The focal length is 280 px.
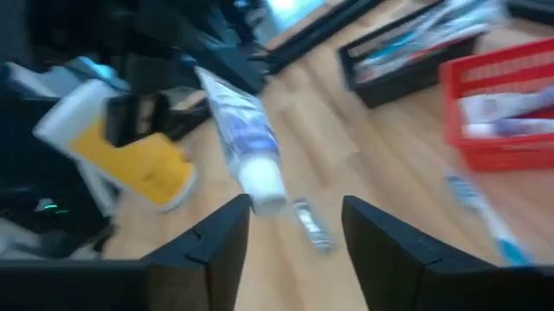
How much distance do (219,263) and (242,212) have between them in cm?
2.4

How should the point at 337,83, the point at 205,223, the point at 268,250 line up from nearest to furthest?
the point at 205,223 → the point at 268,250 → the point at 337,83

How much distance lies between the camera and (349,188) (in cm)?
32.1

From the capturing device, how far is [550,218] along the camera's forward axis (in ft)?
0.692

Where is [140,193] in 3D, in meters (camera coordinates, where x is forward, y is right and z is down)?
(0.437, -0.210, 0.059)

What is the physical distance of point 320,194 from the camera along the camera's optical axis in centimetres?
33.6

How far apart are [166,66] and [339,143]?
252 millimetres

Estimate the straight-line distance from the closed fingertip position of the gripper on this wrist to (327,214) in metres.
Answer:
0.216

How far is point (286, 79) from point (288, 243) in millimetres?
345

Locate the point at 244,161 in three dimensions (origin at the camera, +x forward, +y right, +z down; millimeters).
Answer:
(128, -14, 2)

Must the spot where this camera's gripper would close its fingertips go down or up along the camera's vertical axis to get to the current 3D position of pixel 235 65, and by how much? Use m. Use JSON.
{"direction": "up", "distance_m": 0.074}

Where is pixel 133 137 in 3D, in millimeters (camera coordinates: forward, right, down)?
(224, -113, -15)

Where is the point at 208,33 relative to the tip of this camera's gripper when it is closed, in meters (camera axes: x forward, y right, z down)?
(0.071, -0.053, -0.098)

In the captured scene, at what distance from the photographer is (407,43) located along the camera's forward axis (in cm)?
34.2

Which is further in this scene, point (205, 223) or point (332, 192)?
point (332, 192)

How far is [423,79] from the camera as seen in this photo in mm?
339

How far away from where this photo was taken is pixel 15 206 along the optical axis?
63.4 centimetres

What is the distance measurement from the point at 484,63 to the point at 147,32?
0.981 feet

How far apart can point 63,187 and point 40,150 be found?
0.375 ft

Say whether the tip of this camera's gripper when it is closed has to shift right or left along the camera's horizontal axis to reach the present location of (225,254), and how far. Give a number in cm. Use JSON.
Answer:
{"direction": "left", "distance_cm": 2.3}

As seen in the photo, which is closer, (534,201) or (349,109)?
(534,201)

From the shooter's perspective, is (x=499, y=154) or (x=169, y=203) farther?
(x=169, y=203)

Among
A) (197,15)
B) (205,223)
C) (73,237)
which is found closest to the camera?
(205,223)

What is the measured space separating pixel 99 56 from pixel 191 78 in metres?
0.060

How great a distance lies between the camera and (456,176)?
0.262 metres

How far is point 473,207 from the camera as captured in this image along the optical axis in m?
0.238

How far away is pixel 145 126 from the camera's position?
0.748 feet
